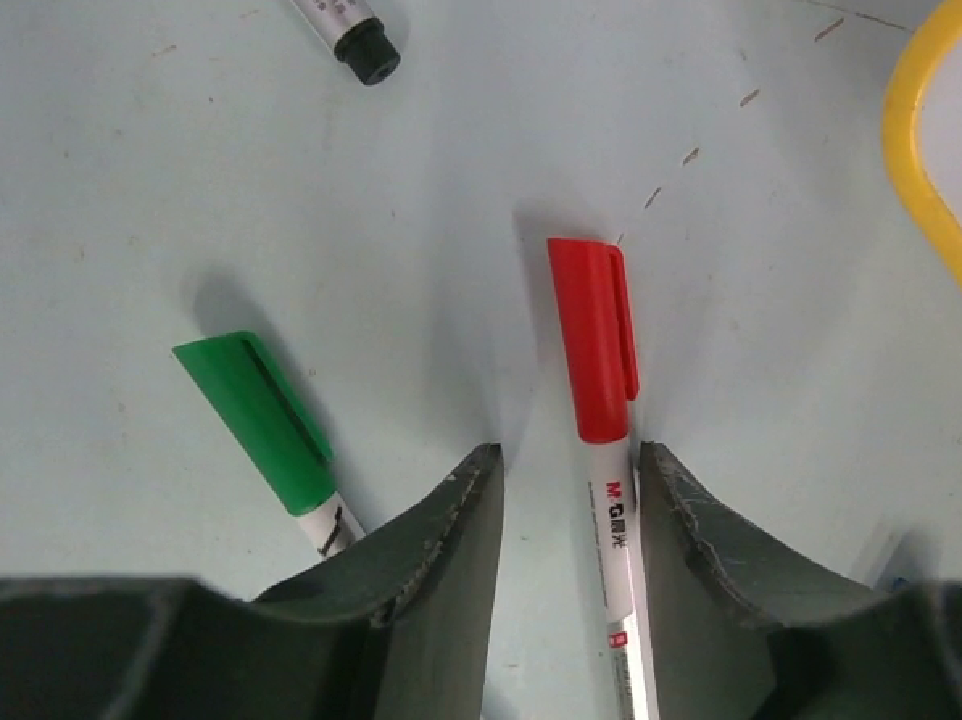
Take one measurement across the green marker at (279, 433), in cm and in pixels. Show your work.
Physical span ≈ 1.4 cm
Endpoints: (250, 455), (308, 414)
Apparent span = √((308 − 250)² + (455 − 414)²) = 71 px
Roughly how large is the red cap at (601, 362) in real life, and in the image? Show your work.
Physical span ≈ 4.2 cm
Endpoints: (583, 240), (614, 441)
Apparent span = √((614 − 583)² + (441 − 240)²) = 203 px
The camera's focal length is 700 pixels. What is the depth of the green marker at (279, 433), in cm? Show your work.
Distance = focal length × physical span ÷ apparent span = 700 × 1.4 ÷ 71 = 13.8 cm
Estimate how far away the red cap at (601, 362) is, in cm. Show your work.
Distance = focal length × physical span ÷ apparent span = 700 × 4.2 ÷ 203 = 14.5 cm
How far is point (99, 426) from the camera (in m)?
0.148
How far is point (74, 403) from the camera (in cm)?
14.6
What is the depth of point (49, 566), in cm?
15.5
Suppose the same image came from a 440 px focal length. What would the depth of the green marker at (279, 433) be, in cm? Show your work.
Distance = focal length × physical span ÷ apparent span = 440 × 1.4 ÷ 71 = 8.7 cm
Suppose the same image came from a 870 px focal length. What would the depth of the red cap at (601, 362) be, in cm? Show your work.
Distance = focal length × physical span ÷ apparent span = 870 × 4.2 ÷ 203 = 18.0 cm
